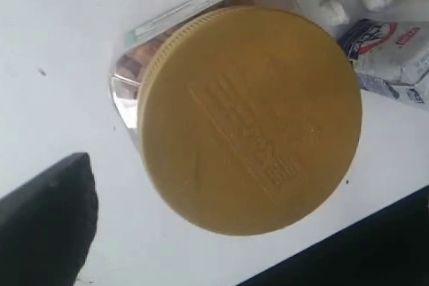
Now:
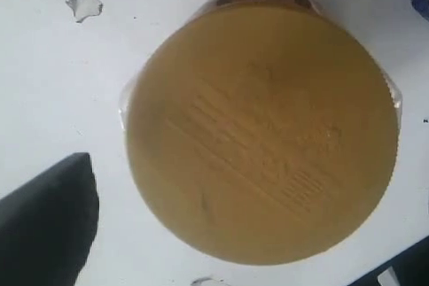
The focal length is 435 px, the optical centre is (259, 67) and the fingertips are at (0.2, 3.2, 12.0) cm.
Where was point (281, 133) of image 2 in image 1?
[278, 122]
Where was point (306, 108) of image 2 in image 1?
[302, 105]
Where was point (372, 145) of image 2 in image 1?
[340, 146]
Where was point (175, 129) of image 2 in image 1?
[194, 99]
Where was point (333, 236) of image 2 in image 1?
[291, 216]
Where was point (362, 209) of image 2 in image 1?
[319, 197]
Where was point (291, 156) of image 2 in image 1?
[279, 142]
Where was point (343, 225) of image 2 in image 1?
[301, 207]
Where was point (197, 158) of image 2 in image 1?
[204, 129]
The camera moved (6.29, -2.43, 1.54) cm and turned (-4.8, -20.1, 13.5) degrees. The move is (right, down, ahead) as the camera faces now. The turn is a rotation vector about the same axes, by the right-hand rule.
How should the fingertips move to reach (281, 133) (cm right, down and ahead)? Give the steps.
Same point in image 1: (278, 122)
Lens distortion: small
Corrected for the turn = (278, 122) rotated by (4.8, 20.1, -13.5) degrees = (447, 63)
Disparity in x = 447 − 281 = 166 px
Pixels from centre = 447 − 259 = 188 px
Depth = (focal length × move right − pixels from centre × move ahead) ÷ disparity = (435 × 6.29 − 188 × 1.54) ÷ 166 = (2736.15 − 289.52) ÷ 166 = 2446.63 ÷ 166 = 14.7 cm
Right of the camera = (x − centre x) × depth ÷ focal length = (281 − 259) × 14.7 ÷ 435 = 0.7 cm
Down from the camera = (y − centre y) × depth ÷ focal length = (133 − 67) × 14.7 ÷ 435 = 2.2 cm
Offset = (right, down, depth) − fingertips = (0.7, 2.2, 14.7) − (0.2, 3.2, 12.0) = (0.5, -1.0, 2.7) cm
Is that point where the fingertips would close? no
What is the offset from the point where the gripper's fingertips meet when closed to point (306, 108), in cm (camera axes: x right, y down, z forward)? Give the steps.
Same point in image 1: (302, 105)
Lens distortion: small
Corrected for the turn = (302, 105) rotated by (4.8, 20.1, -13.5) degrees = (471, 39)
Disparity in x = 471 − 306 = 165 px
Pixels from centre = 471 − 259 = 212 px
Depth = (focal length × move right − pixels from centre × move ahead) ÷ disparity = (435 × 6.29 − 212 × 1.54) ÷ 165 = (2736.15 − 326.48) ÷ 165 = 2409.67 ÷ 165 = 14.6 cm
Right of the camera = (x − centre x) × depth ÷ focal length = (306 − 259) × 14.6 ÷ 435 = 1.6 cm
Down from the camera = (y − centre y) × depth ÷ focal length = (108 − 67) × 14.6 ÷ 435 = 1.4 cm
Offset = (right, down, depth) − fingertips = (1.6, 1.4, 14.6) − (0.2, 3.2, 12.0) = (1.4, -1.8, 2.6) cm
Is that point where the fingertips would close? no
